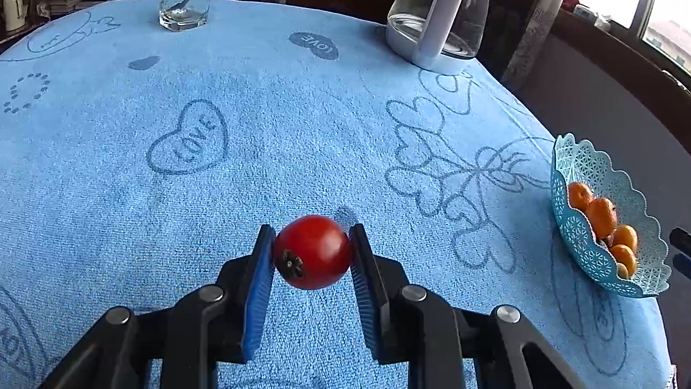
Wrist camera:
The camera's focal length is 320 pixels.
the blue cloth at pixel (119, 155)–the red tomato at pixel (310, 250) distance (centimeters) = 16.2
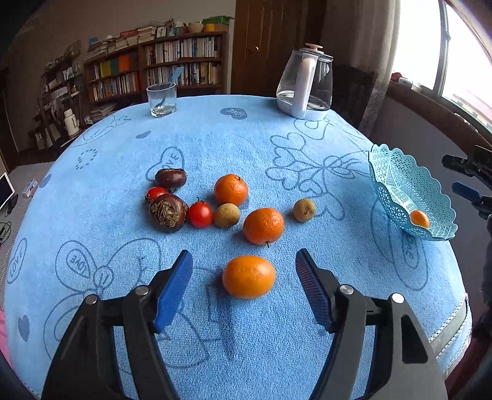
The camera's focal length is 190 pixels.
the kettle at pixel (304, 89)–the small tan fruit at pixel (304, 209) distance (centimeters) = 28.8
